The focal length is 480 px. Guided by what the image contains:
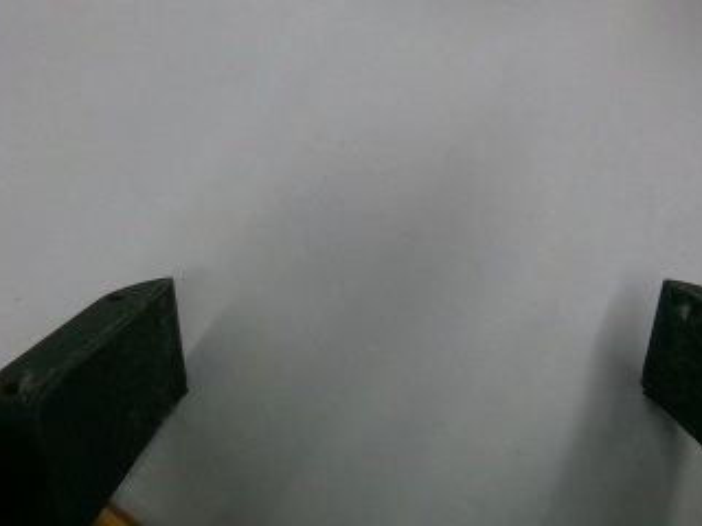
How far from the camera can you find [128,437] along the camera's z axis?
0.226 ft

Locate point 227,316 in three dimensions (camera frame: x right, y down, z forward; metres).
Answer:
(-0.027, 0.012, 0.104)

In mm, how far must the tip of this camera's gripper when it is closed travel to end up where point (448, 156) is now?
35

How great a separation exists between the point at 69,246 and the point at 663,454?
0.439 ft

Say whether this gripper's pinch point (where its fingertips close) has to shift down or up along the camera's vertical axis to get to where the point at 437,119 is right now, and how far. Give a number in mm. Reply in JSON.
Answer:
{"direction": "up", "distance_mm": 44}

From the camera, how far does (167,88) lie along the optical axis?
12.8 centimetres

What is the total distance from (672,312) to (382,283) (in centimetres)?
5.5

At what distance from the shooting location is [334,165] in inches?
4.60

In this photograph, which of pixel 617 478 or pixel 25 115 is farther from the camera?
pixel 25 115

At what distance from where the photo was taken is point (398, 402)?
95 mm

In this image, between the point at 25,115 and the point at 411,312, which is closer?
the point at 411,312

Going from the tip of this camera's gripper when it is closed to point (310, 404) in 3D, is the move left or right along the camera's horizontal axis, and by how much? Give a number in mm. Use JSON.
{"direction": "left", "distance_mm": 22}

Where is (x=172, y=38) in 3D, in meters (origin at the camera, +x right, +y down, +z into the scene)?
(-0.050, -0.063, 0.135)

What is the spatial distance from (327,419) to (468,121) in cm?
8.0

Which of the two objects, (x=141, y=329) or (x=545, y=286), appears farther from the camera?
(x=545, y=286)

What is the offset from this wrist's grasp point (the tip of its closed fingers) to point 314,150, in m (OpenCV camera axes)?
(-0.023, -0.036, 0.006)

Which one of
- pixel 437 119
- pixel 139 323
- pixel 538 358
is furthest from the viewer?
pixel 437 119

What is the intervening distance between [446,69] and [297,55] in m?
0.041

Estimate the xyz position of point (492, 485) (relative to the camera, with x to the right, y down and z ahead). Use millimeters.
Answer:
(27, 42, 89)

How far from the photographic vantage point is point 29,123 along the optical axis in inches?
4.93

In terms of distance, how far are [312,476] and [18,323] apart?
0.234ft

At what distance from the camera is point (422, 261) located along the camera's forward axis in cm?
10.6

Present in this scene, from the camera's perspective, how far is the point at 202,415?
0.096 metres

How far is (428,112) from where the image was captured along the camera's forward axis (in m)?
0.122

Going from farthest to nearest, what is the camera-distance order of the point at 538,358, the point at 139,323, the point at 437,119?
1. the point at 437,119
2. the point at 538,358
3. the point at 139,323

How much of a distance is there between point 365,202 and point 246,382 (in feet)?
0.158

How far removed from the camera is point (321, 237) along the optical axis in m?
0.110
